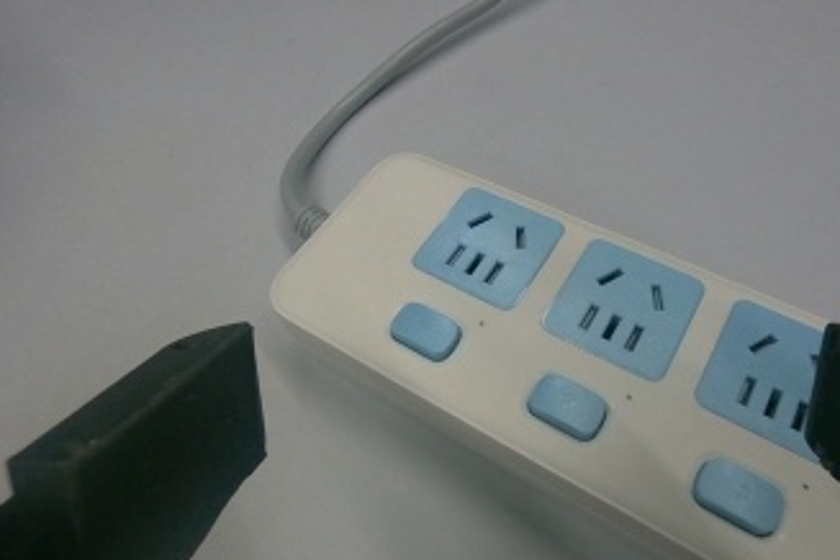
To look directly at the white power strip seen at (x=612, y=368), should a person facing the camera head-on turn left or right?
Left

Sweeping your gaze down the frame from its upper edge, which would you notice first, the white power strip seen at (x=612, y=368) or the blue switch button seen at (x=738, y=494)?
The white power strip

